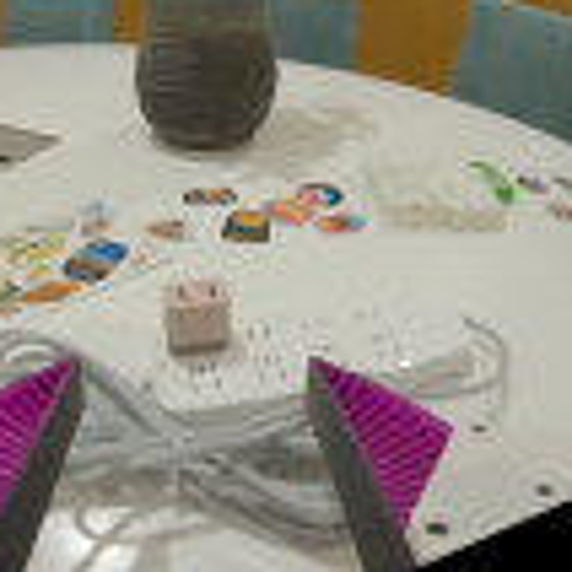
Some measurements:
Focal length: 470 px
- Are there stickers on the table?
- Yes, several colourful stickers are on the table.
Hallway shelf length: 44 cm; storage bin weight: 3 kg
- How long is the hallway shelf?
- 44 cm
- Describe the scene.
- A white table holds a power strip with a coiled grey cable, a small pinkish charger block and scattered colourful stickers. Farther back are a white box-like object and a dark ribbed vase, with blue-grey chairs behind the table. Two gripper fingers with purple ridged pads reach in from the bottom.
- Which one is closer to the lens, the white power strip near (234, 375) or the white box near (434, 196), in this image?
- the white power strip
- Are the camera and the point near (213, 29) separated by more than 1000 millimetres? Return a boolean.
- false
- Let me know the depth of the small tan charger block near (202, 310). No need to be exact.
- 282 millimetres
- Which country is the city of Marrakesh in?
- Morocco
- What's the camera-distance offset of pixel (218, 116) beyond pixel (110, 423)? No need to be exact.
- 314 millimetres
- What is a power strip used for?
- It lets several electrical devices be plugged in from one wall outlet.
